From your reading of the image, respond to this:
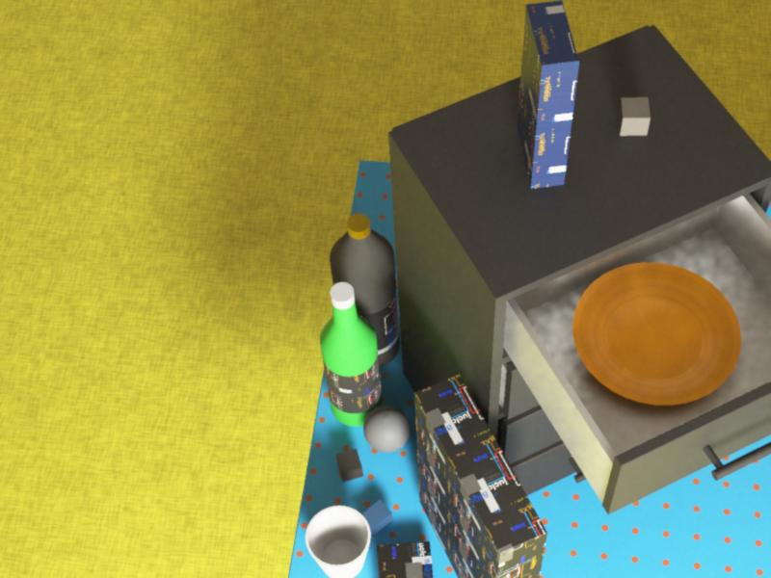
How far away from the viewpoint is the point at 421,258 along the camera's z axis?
4.918 feet

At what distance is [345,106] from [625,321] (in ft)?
5.470

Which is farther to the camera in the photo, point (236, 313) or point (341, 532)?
point (236, 313)

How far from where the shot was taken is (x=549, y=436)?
161.1cm

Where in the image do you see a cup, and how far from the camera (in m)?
[338,540], 1.730 m

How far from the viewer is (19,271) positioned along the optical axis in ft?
9.033

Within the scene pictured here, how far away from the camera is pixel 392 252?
67.10 inches

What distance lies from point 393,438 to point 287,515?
726 mm

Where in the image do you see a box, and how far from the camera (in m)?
[473, 489], 1.419 m

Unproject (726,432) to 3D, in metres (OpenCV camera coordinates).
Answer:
(0.340, 0.143, 1.260)

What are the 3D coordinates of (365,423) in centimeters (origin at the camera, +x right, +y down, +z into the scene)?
(-2.8, 18.9, 177.5)

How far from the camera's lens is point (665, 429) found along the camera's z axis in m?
1.343

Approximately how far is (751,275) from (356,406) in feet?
1.950

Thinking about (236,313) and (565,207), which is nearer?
(565,207)

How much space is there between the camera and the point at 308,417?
2530 mm

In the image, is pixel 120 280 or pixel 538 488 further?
pixel 120 280

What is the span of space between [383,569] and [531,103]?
0.705 meters

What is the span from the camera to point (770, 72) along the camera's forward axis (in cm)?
297.4

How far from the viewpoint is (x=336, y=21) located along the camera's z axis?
3.123 meters
